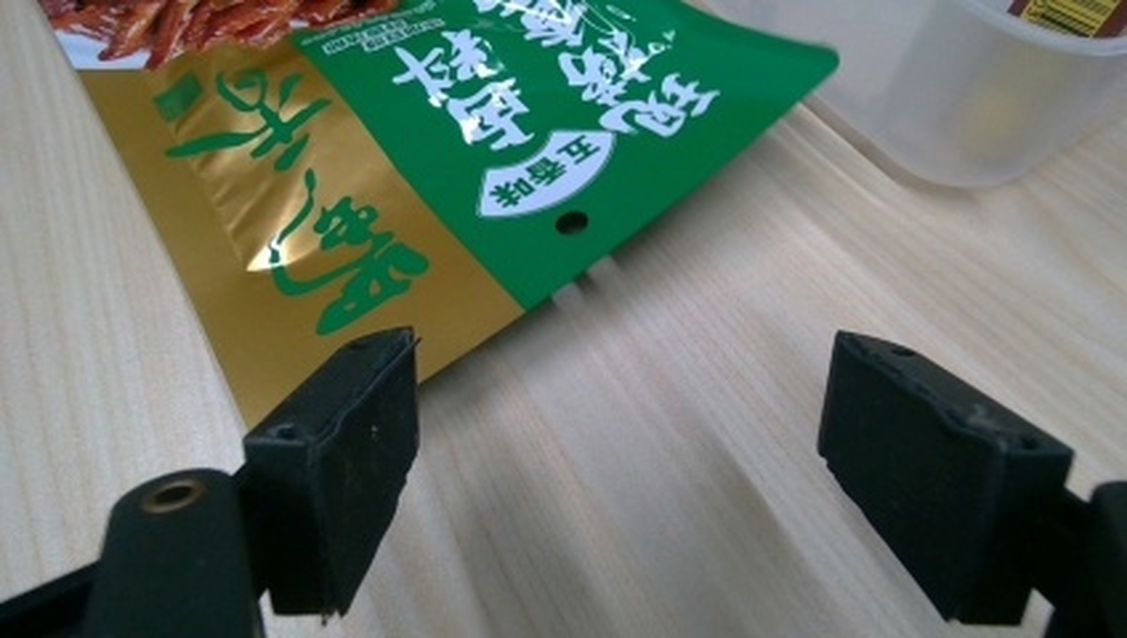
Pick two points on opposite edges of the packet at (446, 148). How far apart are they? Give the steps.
Real size ≈ 18.8 cm
Opposite edges: (157, 225), (825, 48)
Apparent size = √((825 − 157)² + (225 − 48)²) = 691 px
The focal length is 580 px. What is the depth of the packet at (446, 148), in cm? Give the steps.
Distance from the camera = focal length × real size ÷ apparent size = 580 × 18.8 ÷ 691 = 15.8 cm
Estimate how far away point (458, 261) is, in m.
0.146
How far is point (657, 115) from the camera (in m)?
0.164
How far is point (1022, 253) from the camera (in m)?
0.151
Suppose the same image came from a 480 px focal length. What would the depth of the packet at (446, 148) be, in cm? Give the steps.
Distance from the camera = focal length × real size ÷ apparent size = 480 × 18.8 ÷ 691 = 13.1 cm
